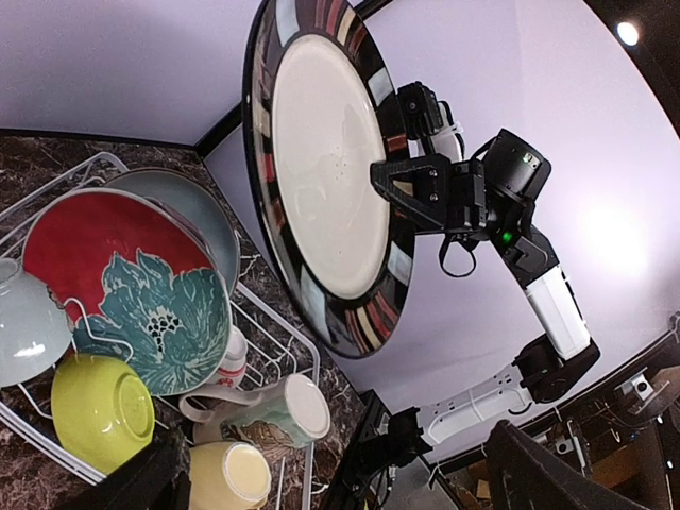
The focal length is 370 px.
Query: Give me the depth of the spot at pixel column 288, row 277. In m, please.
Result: 0.144
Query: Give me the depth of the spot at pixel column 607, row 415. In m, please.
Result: 0.642
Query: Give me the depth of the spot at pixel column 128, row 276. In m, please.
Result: 0.283
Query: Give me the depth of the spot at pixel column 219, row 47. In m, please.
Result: 0.573
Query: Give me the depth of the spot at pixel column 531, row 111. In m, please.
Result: 0.628
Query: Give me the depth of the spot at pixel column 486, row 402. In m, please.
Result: 0.514
